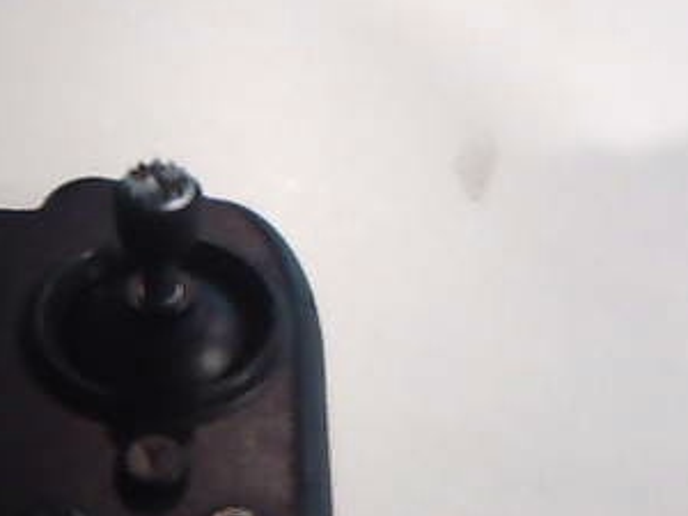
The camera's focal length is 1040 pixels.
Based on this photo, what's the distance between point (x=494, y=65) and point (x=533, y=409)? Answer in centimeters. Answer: 8.9
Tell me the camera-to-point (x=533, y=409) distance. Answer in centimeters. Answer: 17.5
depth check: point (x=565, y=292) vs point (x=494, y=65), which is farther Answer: point (x=494, y=65)
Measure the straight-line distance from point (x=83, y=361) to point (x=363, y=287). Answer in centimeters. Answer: 7.8
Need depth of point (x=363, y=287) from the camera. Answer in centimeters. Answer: 18.9
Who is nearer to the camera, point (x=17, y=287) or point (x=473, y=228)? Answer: point (x=17, y=287)
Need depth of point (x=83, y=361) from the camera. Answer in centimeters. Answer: 11.9
